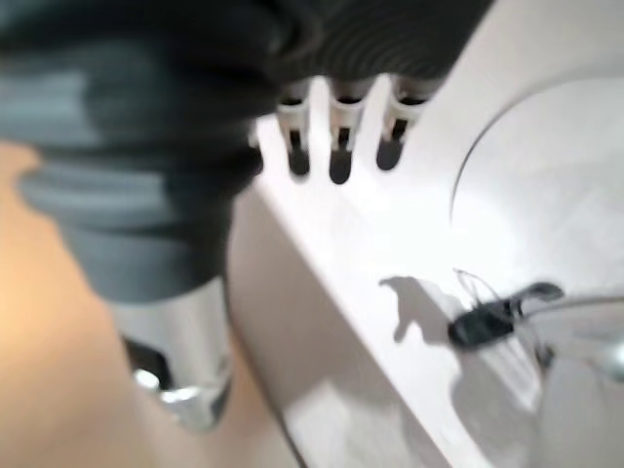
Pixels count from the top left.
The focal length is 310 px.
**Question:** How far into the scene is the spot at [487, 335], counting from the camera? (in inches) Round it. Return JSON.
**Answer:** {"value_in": 19}

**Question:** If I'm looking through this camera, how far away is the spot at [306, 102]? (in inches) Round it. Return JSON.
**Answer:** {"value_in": 5}

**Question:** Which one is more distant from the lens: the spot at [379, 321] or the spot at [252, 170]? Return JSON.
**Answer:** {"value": "spot at [379, 321]"}

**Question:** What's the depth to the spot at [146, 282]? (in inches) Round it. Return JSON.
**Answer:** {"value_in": 3}

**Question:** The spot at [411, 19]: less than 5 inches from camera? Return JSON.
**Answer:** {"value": true}

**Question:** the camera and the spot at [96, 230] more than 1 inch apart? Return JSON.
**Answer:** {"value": true}

